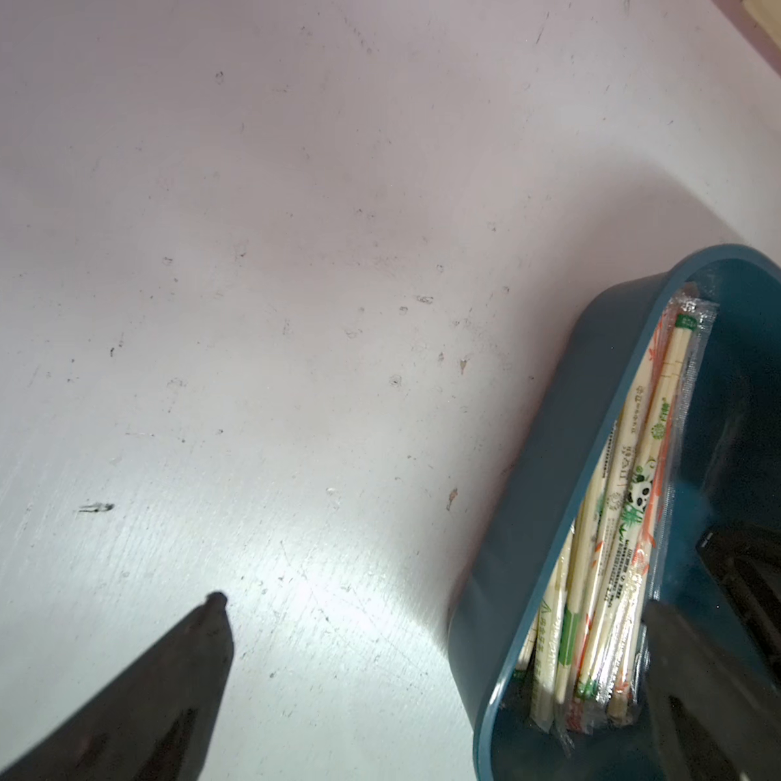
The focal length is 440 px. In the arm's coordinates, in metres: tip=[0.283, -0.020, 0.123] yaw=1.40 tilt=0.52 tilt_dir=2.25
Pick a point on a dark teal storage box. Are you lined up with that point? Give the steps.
Dark teal storage box: pixel (778, 427)
Where the gripper would land: (344, 482)
Gap right in the image ≈ 0.258 m
Gap up in the image ≈ 0.010 m
Image right, in the arm's axes = (cos(yaw), sin(yaw)) = (cos(1.40), sin(1.40)) = (0.170, 0.985)
Image up, in the arm's axes = (-sin(yaw), cos(yaw)) = (-0.985, 0.170)
Move = gap right * image right + gap up * image up = 0.258 * (0.170, 0.985) + 0.010 * (-0.985, 0.170) = (0.034, 0.256) m
Target = tip + move = (0.283, -0.020) + (0.034, 0.256) = (0.317, 0.236) m
Length of the move = sqrt(0.034^2 + 0.256^2) = 0.258 m
Lined up (within 0.02 m)? 0.258 >= 0.02, so no
